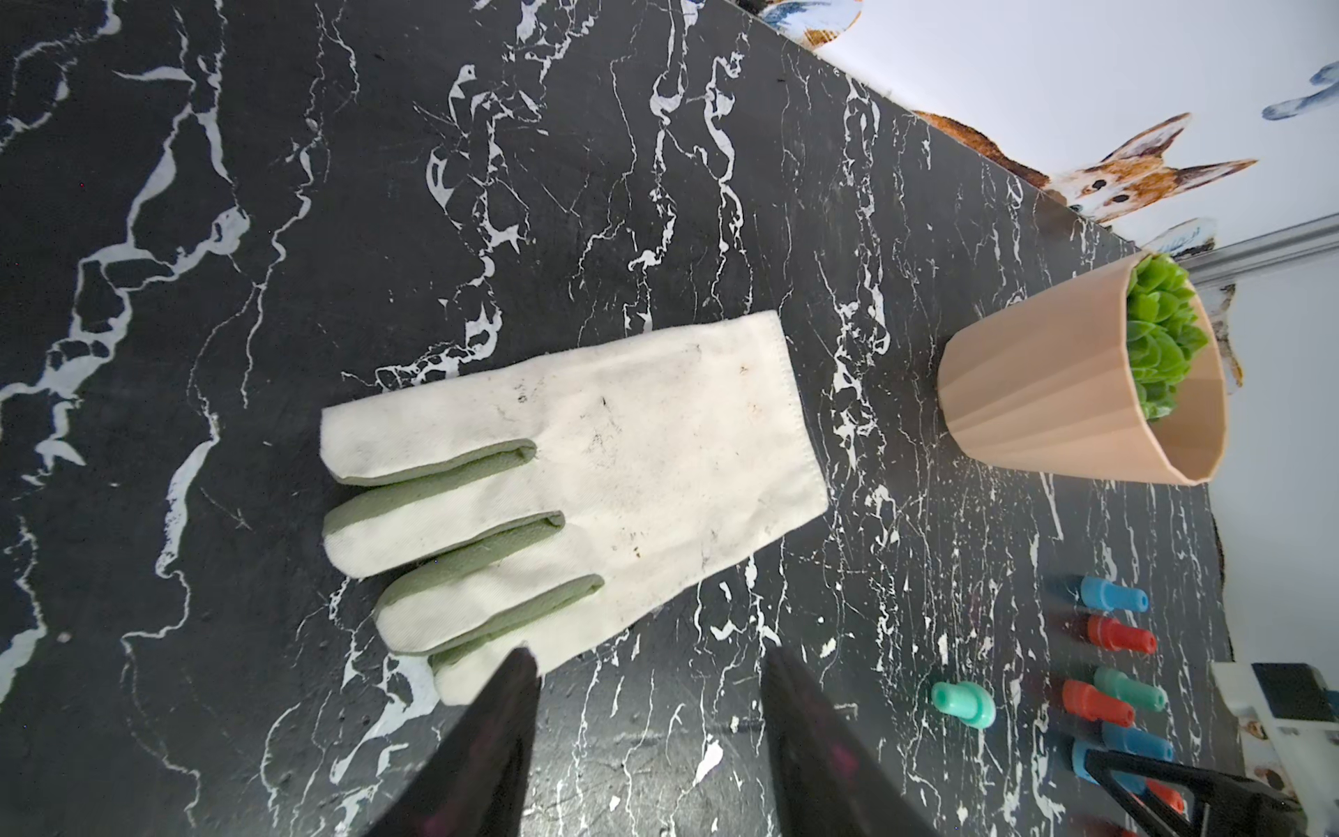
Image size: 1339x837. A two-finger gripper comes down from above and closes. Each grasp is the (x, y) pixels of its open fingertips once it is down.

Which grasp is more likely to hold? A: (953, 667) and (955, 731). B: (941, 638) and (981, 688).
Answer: A

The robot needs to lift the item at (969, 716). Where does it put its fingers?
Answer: [[947, 664], [953, 737]]

